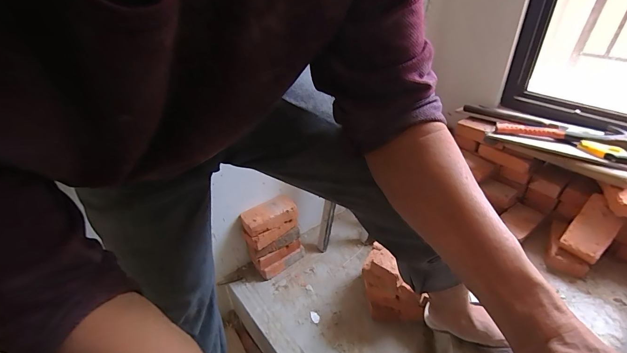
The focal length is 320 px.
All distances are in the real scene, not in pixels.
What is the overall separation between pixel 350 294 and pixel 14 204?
87.7 centimetres

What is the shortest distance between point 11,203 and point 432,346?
2.966 ft

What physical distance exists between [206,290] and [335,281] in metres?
0.491

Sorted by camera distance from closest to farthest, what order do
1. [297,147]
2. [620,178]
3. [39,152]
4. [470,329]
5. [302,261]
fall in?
1. [39,152]
2. [297,147]
3. [470,329]
4. [620,178]
5. [302,261]

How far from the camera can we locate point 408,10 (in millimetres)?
240

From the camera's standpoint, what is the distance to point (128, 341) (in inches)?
9.67

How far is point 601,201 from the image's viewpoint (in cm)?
77.7

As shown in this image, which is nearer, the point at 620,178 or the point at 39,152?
the point at 39,152

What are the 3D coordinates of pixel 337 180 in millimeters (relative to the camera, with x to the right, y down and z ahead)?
(30, 5, 392)

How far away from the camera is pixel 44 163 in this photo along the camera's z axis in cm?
20.5

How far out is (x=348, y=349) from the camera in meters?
0.818

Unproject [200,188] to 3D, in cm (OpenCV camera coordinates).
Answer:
(-19.8, 2.0, 55.7)

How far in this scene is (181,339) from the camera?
0.281 metres

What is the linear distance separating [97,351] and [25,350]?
0.159 ft

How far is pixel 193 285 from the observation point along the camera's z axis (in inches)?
23.00

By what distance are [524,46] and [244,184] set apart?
0.939 metres

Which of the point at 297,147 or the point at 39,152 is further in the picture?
the point at 297,147

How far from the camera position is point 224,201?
900 mm

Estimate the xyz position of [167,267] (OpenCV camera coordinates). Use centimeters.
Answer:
(-24.3, 15.2, 53.1)

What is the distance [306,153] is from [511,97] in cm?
94.1

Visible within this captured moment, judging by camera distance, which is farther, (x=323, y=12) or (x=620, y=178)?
(x=620, y=178)

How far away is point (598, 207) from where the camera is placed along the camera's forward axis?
77.1 cm

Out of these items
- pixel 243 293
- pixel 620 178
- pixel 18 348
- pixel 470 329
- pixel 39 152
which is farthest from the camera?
pixel 243 293
